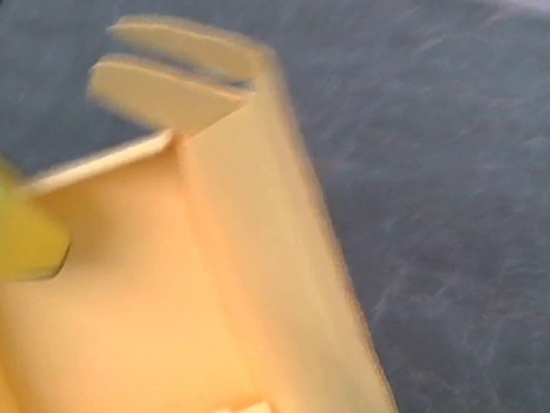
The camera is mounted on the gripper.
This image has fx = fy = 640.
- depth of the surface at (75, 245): 0.27 m
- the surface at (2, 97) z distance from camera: 0.58 m
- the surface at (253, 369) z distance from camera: 0.27 m
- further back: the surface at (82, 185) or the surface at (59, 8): the surface at (59, 8)
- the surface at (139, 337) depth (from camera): 0.28 m
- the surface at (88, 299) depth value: 0.27 m
